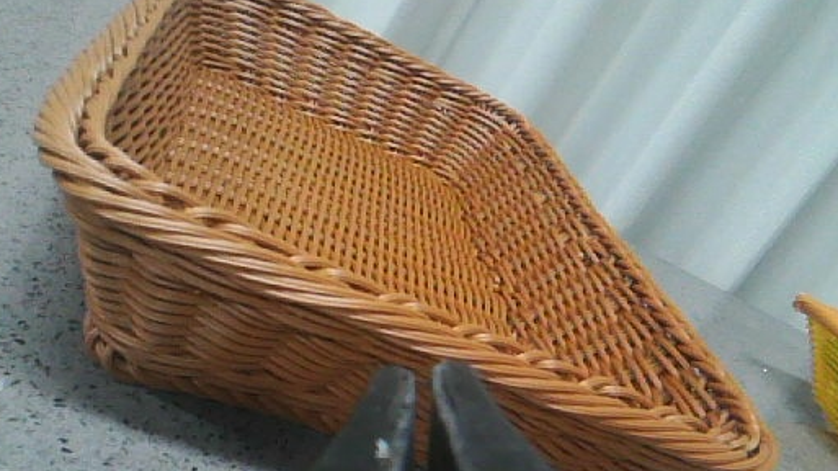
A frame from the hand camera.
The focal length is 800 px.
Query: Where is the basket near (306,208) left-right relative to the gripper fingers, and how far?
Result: 1.9 inches left
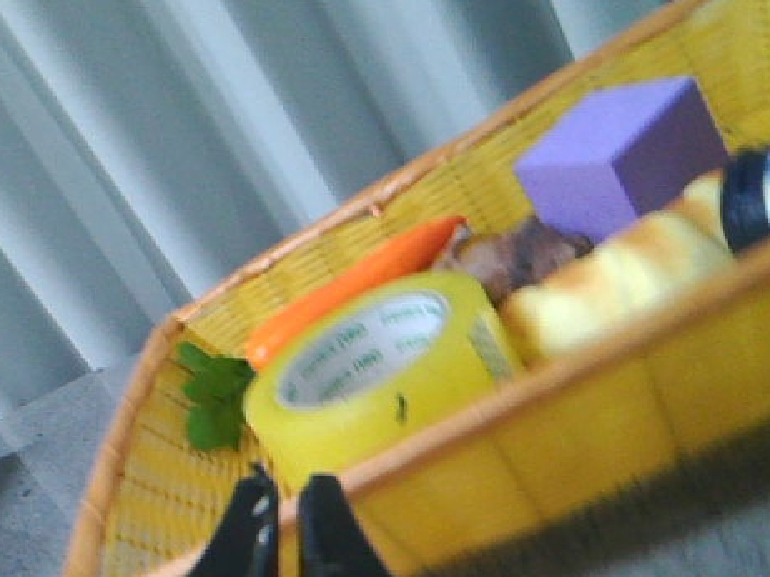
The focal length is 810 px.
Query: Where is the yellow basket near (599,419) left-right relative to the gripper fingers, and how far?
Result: 3.6 inches right
